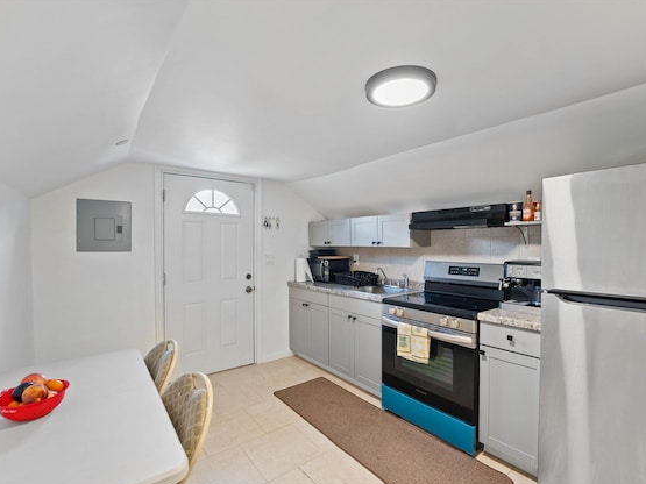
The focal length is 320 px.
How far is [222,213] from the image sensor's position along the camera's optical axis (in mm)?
3537

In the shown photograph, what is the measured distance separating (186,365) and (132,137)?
2.29m

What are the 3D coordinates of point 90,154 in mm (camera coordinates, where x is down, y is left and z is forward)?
(-552, 1465, 2004)

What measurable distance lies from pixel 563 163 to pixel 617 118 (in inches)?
15.9

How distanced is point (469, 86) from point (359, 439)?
2366 millimetres

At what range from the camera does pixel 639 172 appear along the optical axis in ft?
4.41

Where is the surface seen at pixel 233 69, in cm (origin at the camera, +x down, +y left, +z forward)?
(-73, 38, 136)

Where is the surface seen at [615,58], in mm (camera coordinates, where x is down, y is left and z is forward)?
(-734, -1170, 1283)

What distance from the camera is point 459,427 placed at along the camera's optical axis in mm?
2182

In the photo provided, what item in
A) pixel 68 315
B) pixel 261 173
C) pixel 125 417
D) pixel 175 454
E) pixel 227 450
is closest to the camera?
pixel 175 454

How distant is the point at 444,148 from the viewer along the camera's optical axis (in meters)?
2.38

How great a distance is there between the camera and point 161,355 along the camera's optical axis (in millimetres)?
2070

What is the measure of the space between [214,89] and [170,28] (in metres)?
0.48

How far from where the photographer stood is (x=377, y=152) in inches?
102

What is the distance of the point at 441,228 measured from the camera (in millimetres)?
2847

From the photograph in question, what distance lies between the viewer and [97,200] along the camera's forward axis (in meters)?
2.80

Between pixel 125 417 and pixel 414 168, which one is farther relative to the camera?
pixel 414 168

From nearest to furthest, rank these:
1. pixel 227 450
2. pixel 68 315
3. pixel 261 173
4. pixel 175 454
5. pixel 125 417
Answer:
pixel 175 454 → pixel 125 417 → pixel 227 450 → pixel 68 315 → pixel 261 173

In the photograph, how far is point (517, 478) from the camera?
1936 millimetres

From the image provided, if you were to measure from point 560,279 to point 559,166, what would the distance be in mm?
941

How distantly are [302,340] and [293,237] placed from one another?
1.26 meters

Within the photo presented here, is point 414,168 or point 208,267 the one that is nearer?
point 414,168

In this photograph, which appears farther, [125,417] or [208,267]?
[208,267]
